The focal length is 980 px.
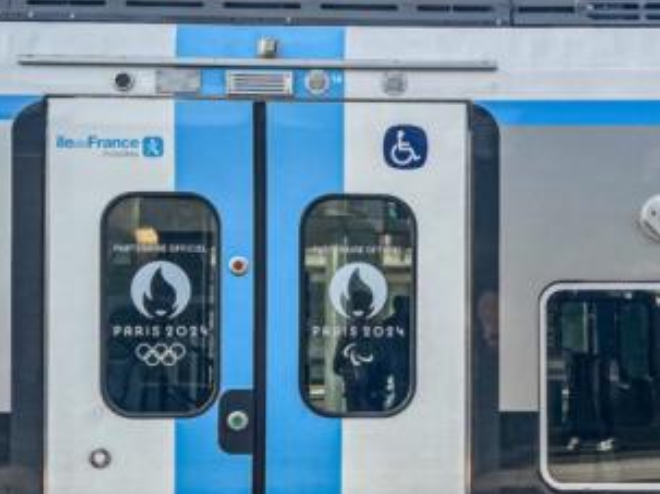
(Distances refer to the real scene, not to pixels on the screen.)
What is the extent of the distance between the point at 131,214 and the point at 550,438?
189cm

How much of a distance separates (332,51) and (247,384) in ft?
4.53

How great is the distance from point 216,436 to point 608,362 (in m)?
1.57

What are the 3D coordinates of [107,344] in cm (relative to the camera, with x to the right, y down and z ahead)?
(-86, 38, 400)

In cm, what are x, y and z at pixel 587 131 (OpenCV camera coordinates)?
(103, -46, 384)

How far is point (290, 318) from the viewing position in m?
3.93

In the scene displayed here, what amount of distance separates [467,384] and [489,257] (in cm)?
50

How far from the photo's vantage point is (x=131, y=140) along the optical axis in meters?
4.02

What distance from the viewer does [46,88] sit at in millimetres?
4045

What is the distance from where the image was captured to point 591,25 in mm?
3979

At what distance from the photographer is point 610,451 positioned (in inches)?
151

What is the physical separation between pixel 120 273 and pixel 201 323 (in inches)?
14.8

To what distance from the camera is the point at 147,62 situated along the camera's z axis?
4.03 meters

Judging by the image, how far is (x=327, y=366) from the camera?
12.9 ft

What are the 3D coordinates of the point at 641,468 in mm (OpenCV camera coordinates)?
(1237, 883, 3818)

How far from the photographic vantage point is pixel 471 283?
3.85m

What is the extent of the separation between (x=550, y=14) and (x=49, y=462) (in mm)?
2726

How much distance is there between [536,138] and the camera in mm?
3857
